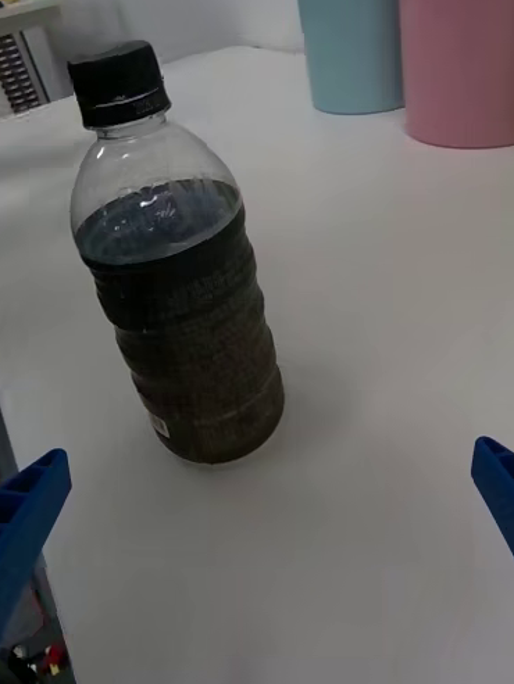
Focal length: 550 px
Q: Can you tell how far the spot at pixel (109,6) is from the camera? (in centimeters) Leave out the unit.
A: 156.3
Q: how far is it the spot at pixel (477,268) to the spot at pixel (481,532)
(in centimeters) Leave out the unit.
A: 19.0
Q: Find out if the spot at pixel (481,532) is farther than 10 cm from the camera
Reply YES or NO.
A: YES
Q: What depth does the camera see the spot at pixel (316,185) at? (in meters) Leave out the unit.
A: 0.493
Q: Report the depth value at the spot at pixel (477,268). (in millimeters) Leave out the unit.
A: 353
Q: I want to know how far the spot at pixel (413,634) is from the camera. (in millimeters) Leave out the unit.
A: 197
